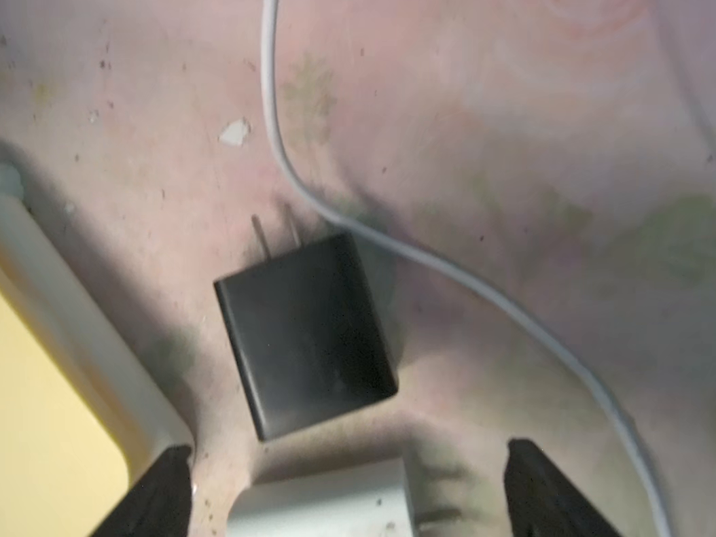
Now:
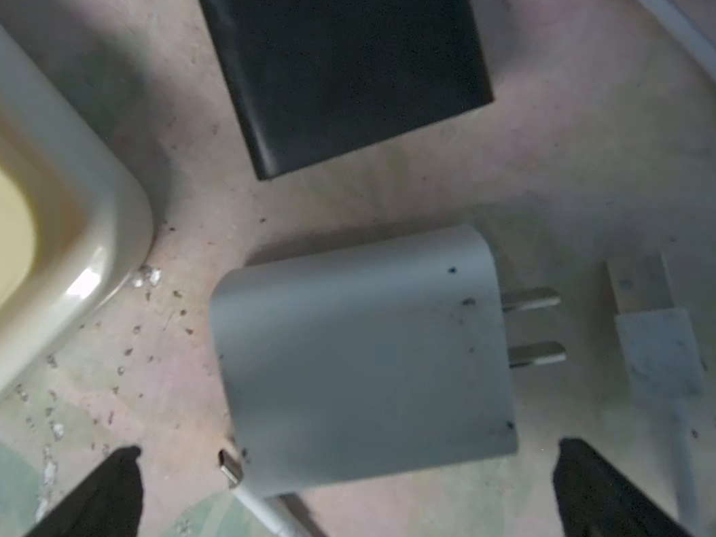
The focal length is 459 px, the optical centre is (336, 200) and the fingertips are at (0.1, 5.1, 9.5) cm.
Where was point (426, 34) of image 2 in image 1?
[354, 357]
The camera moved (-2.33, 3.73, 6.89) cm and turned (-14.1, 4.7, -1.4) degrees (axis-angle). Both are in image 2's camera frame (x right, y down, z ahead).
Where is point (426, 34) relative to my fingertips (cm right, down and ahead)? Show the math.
Match in image 1: (354, 357)
Lens distortion: small, but non-square pixels can throw off triangulation
Depth ≈ 8.2 cm
Right of the camera ≈ 1.6 cm
Down from the camera ≈ -2.8 cm
From the fingertips = (right, down, depth) − fingertips = (1.6, -2.8, 8.2) − (0.1, 5.1, 9.5) = (1.5, -7.9, -1.3) cm
Would the fingertips close on that exact spot? no
